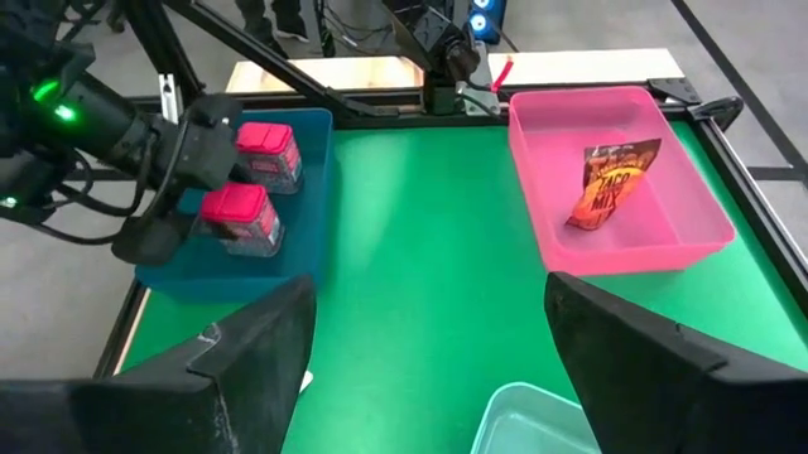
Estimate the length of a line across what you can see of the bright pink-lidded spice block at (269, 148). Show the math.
Physical size ≈ 8.7 cm
Opposite edges: (269, 124), (269, 191)
Apparent size = 191 − 124 = 67 px
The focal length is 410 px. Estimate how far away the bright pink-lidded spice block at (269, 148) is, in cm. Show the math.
Distance from the camera = focal length × physical size ÷ apparent size = 410 × 8.7 ÷ 67 = 53.2 cm
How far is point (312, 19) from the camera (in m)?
1.548
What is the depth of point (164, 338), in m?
0.441
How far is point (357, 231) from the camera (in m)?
0.514
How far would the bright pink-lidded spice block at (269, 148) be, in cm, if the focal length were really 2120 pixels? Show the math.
Distance from the camera = focal length × physical size ÷ apparent size = 2120 × 8.7 ÷ 67 = 275.3 cm
